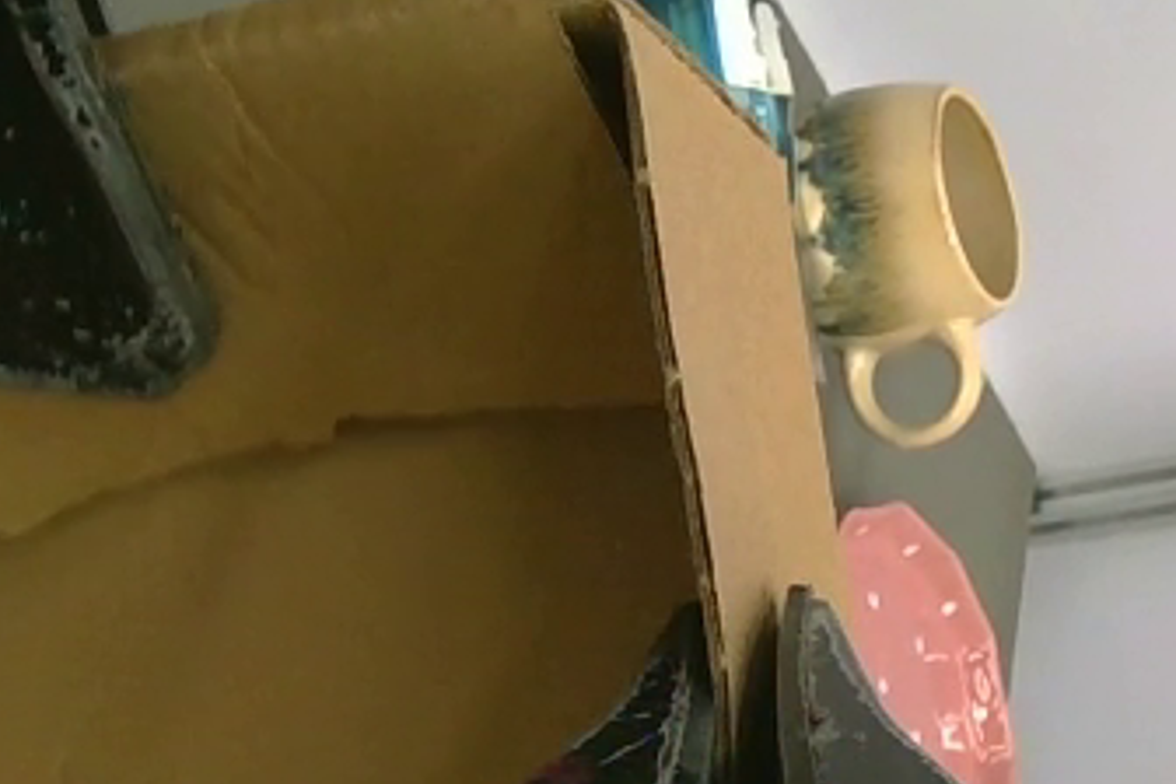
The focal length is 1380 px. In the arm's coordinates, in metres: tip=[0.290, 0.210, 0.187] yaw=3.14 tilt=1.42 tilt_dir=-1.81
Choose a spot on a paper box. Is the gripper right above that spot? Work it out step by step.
Paper box: at (260, 624)
Where the gripper would land: (179, 719)
Offset right in the picture ≈ 0.001 m
Offset up in the picture ≈ 0.012 m
Picture right, in the arm's axes = (cos(yaw), sin(yaw)) = (cos(3.14), sin(3.14)) = (-1.000, 0.002)
Picture up, in the arm's axes = (-sin(yaw), cos(yaw)) = (-0.002, -1.000)
Move = offset right * picture right + offset up * picture up = 0.001 * (-1.000, 0.002) + 0.012 * (-0.002, -1.000) = (-0.001, -0.012) m
Goal = tip + move = (0.290, 0.210) + (-0.001, -0.012) = (0.289, 0.198) m
Distance to move = sqrt((-0.001)^2 + (-0.012)^2) = 0.012 m
Lined up (within 0.02 m)? 0.012 < 0.02, so yes
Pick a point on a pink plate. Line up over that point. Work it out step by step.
Pink plate: at (918, 624)
Where the gripper would land: (179, 719)
Offset right in the picture ≈ 0.392 m
Offset up in the picture ≈ 0.121 m
Picture right, in the arm's axes = (cos(yaw), sin(yaw)) = (cos(3.14), sin(3.14)) = (-1.000, 0.002)
Picture up, in the arm's axes = (-sin(yaw), cos(yaw)) = (-0.002, -1.000)
Move = offset right * picture right + offset up * picture up = 0.392 * (-1.000, 0.002) + 0.121 * (-0.002, -1.000) = (-0.392, -0.120) m
Goal = tip + move = (0.290, 0.210) + (-0.392, -0.120) = (-0.102, 0.090) m
Distance to move = sqrt((-0.392)^2 + (-0.120)^2) = 0.410 m
Lined up to begin with (within 0.02 m)? 0.410 >= 0.02, so no
